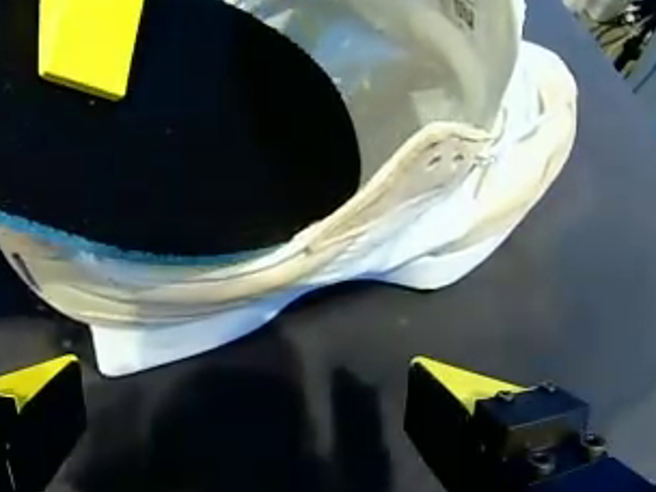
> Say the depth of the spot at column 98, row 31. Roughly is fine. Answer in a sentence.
Looking through the camera, the spot at column 98, row 31 is about 78 mm away.
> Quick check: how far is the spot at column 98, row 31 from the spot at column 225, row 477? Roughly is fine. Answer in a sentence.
Measured point to point, the spot at column 98, row 31 and the spot at column 225, row 477 are 170 mm apart.
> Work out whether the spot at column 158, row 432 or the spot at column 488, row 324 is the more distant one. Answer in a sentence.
Depth comparison of the spot at column 158, row 432 and the spot at column 488, row 324: the farther is the spot at column 488, row 324.
